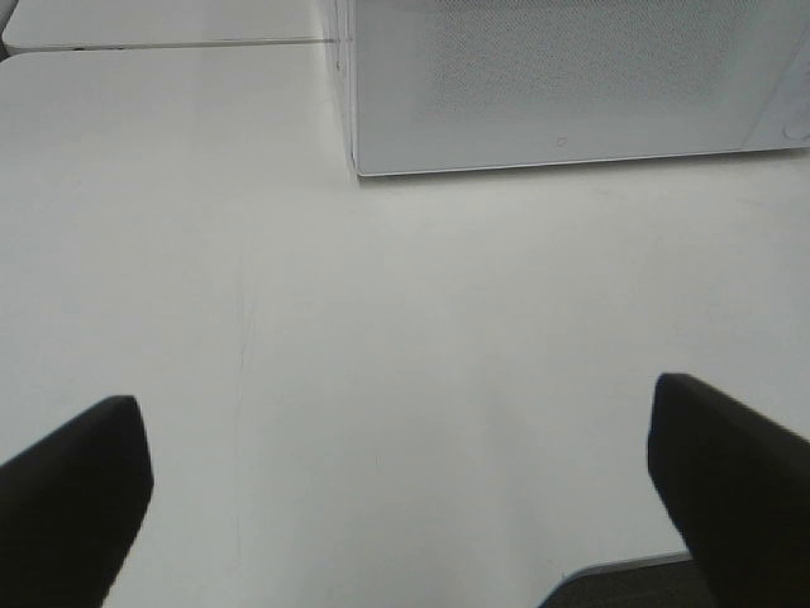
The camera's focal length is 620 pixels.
Give the two-axis move, ignoring depth, that centers the gripper on the microwave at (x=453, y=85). I need it in centimeters. Answer: right 4.3 cm, up 4.0 cm
Tell me how much farther the gripper must advance to line up with the microwave. I need it in centimeters. Answer: roughly 37.5 cm
